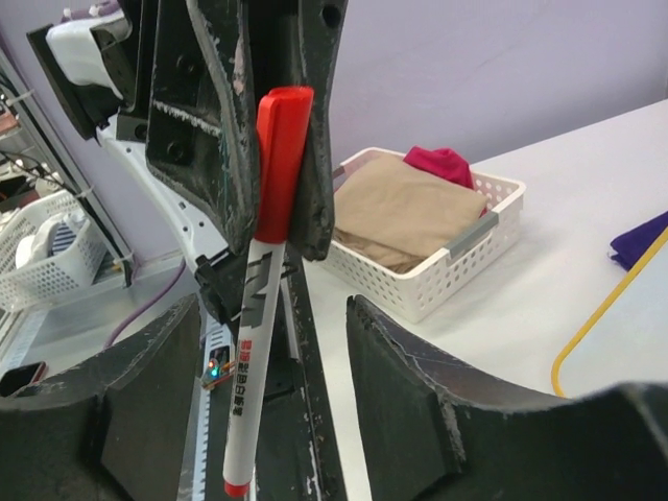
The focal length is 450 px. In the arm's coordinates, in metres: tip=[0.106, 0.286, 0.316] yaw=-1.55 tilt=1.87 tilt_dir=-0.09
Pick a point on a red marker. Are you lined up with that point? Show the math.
Red marker: pixel (284, 106)
Going straight down, the gripper lands at: (272, 302)
Gap right in the picture ≈ 0.023 m
Gap up in the picture ≈ 0.001 m
Picture right, in the arm's axes = (cos(yaw), sin(yaw)) = (cos(-1.55), sin(-1.55)) = (0.021, -1.000)
Picture up, in the arm's axes = (-sin(yaw), cos(yaw)) = (1.000, 0.021)
Move = gap right × picture right + gap up × picture up = 0.023 × (0.021, -1.000) + 0.001 × (1.000, 0.021) = (0.001, -0.023) m
New position = tip + move = (0.106, 0.286) + (0.001, -0.023) = (0.107, 0.263) m
Distance to move = √(0.001² + (-0.023)²) = 0.023 m
Lined up (within 0.02 m)? 0.023 ≥ 0.02, so no
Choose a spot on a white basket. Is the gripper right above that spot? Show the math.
White basket: pixel (410, 292)
Going straight down, the gripper lands at: (272, 302)
Gap right in the picture ≈ 0.073 m
Gap up in the picture ≈ 0.277 m
Picture right, in the arm's axes = (cos(yaw), sin(yaw)) = (cos(-1.55), sin(-1.55)) = (0.021, -1.000)
Picture up, in the arm's axes = (-sin(yaw), cos(yaw)) = (1.000, 0.021)
Move = gap right × picture right + gap up × picture up = 0.073 × (0.021, -1.000) + 0.277 × (1.000, 0.021) = (0.279, -0.067) m
New position = tip + move = (0.106, 0.286) + (0.279, -0.067) = (0.385, 0.219) m
Distance to move = √(0.279² + (-0.067)²) = 0.287 m
Lined up (within 0.02 m)? 0.287 ≥ 0.02, so no
